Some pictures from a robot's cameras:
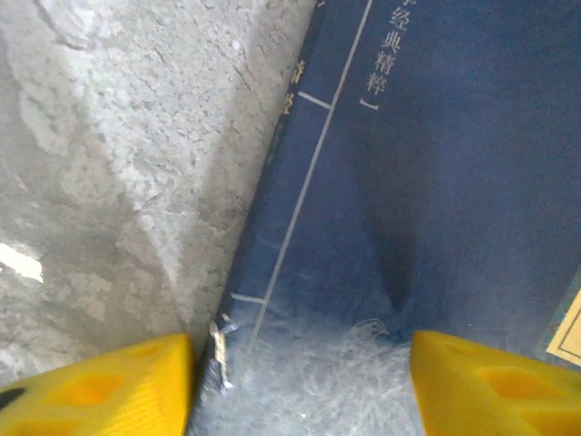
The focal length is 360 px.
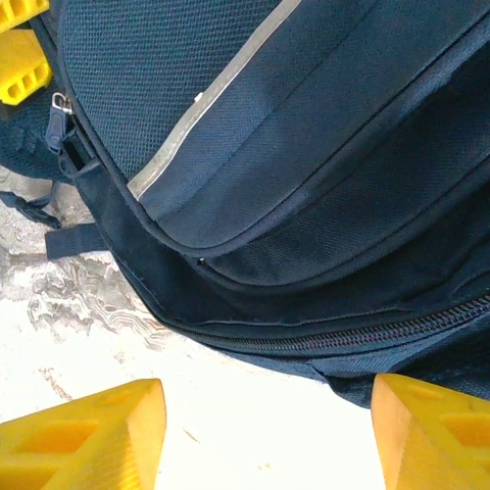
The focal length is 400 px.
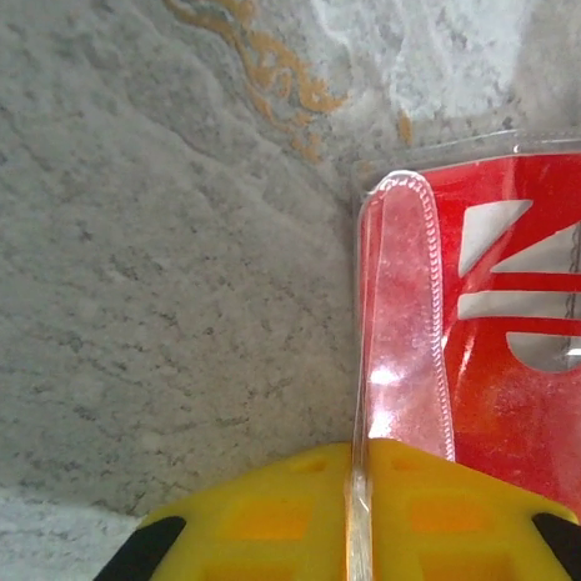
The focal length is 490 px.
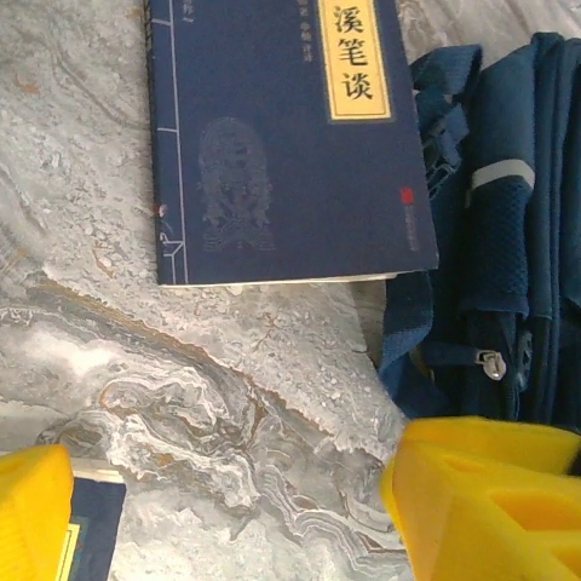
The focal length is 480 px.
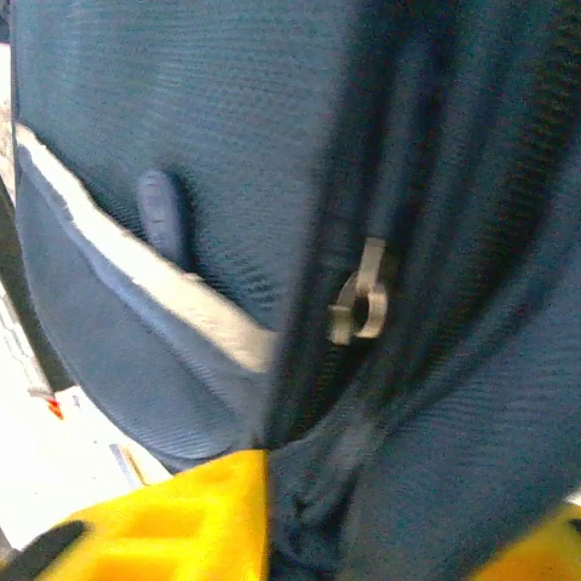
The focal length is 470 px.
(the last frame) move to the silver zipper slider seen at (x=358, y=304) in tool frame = right by 0.5 cm, up by 3.6 cm and forward by 0.1 cm
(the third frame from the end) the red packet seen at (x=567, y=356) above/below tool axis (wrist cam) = up by 2.1 cm
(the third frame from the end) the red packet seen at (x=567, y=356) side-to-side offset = right by 3.8 cm
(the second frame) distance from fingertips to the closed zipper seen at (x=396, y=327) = 4.7 cm
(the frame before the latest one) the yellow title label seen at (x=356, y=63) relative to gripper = right by 6.4 cm, up by 7.3 cm and forward by 19.9 cm
